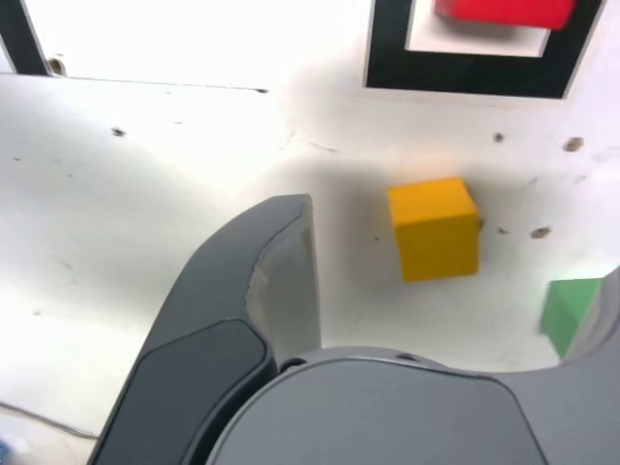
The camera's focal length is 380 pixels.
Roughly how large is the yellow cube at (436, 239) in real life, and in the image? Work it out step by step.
Physical size ≈ 5.4 cm
Opposite edges: (429, 181), (442, 277)
Size in pixels = √((442 - 429)² + (277 - 181)²) = 97 px
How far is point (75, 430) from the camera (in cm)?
44.3
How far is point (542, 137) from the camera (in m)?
0.195
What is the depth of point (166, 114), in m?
0.209
